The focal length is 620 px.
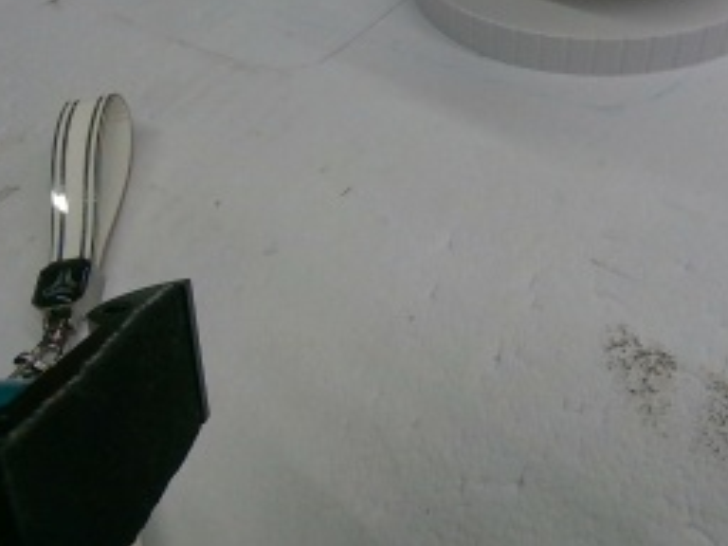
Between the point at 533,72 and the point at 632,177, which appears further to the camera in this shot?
the point at 533,72

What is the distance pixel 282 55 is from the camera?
26.6 cm

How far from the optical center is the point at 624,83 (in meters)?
0.220

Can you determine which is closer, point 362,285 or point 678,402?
point 678,402

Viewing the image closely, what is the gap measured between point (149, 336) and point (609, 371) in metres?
0.115

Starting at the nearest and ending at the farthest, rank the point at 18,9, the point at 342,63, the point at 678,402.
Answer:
the point at 678,402
the point at 342,63
the point at 18,9

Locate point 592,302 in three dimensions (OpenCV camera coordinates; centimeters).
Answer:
(6.3, 0.8, 16.5)

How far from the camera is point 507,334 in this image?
0.536 ft

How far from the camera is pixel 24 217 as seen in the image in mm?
227

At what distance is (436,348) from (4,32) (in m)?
0.280

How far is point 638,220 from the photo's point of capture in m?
0.180

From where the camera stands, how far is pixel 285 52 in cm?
26.7

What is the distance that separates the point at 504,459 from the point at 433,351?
0.035m

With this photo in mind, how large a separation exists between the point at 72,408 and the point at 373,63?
0.212m

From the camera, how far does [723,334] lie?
0.497ft

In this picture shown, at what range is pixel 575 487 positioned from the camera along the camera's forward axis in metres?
0.135

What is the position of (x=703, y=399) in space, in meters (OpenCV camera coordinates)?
(0.083, 0.031, 0.142)

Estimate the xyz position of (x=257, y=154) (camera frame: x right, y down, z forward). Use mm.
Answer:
(-37, -42, 227)

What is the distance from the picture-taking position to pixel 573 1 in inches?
9.28

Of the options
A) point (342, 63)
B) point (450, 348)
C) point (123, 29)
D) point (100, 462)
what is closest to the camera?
point (100, 462)

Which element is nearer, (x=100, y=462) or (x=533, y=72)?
(x=100, y=462)

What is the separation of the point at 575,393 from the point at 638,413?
0.050ft

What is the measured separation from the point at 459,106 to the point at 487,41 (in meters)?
0.036
